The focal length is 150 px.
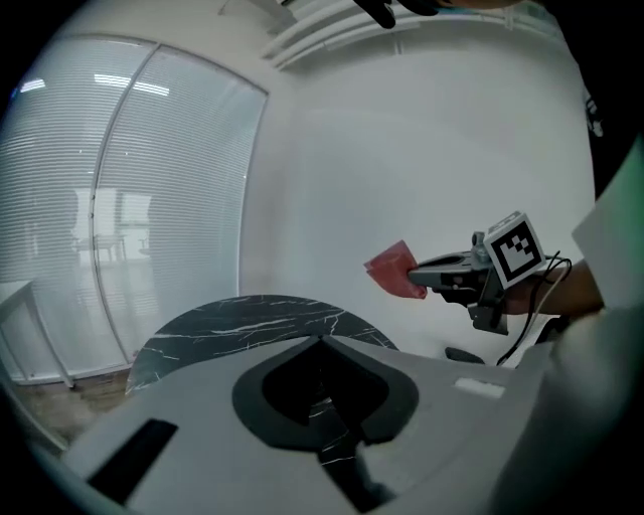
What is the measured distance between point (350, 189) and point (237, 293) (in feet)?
4.120

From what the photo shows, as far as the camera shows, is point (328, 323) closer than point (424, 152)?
Yes

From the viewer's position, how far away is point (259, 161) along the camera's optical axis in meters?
1.124

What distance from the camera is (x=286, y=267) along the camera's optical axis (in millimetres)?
1294

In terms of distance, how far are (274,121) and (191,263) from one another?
142.0cm

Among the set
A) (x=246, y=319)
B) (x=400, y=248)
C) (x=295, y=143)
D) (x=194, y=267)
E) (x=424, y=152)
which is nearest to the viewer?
(x=400, y=248)

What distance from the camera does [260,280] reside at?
138.8 centimetres

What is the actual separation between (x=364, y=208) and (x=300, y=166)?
27.37 inches

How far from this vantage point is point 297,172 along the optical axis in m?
1.167

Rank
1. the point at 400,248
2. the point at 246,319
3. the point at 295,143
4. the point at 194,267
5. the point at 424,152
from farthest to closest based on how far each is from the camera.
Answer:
the point at 295,143
the point at 194,267
the point at 424,152
the point at 246,319
the point at 400,248

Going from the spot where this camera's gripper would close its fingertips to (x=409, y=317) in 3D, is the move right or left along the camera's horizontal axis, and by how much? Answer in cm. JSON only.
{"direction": "right", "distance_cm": 47.1}

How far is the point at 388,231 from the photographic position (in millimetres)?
803

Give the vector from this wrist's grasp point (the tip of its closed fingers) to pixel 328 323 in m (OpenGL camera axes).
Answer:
(0.020, -0.205, -0.462)

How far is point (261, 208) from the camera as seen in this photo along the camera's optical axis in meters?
1.252

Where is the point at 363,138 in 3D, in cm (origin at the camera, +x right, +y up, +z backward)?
(28.0, 79.8, -83.6)

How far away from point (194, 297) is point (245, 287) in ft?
1.439

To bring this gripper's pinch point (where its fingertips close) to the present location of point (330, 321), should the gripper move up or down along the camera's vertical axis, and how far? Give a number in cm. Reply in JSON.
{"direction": "down", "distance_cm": 20.4}

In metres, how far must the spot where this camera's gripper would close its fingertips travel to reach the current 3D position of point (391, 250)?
0.192

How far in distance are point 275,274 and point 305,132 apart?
1.321 metres

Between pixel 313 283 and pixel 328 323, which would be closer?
pixel 328 323

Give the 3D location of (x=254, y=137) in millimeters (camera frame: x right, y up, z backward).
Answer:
(-580, 1043, -1040)

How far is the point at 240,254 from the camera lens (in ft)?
4.006

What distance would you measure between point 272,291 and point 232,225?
71.4 cm

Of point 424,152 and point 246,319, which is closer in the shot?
point 246,319

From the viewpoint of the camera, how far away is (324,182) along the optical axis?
3.382ft

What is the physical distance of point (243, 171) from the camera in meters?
1.069

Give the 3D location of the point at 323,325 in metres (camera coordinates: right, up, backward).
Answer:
(0.008, -0.260, -0.557)
